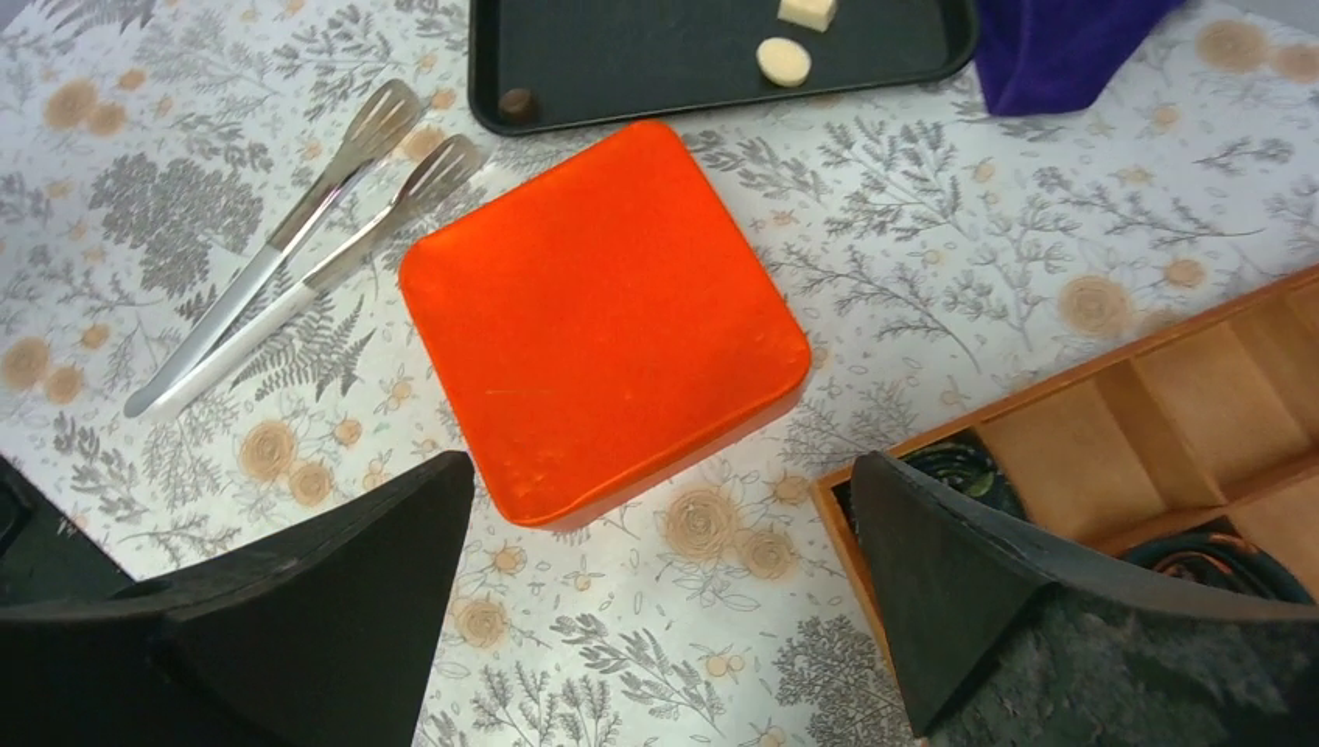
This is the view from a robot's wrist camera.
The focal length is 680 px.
I'm about to grab the orange lid. How wide is it, in inches? No need to be exact. Answer: Somewhere near 7 inches.
how far away is the fork-like utensil located at (386,117) from the camera in this shot
[inches] No need to be exact. Answer: Looks like 19 inches.
Looking at this photo, is the orange lid or the black tray farther from where the picture was taken? Answer: The farther one is the black tray.
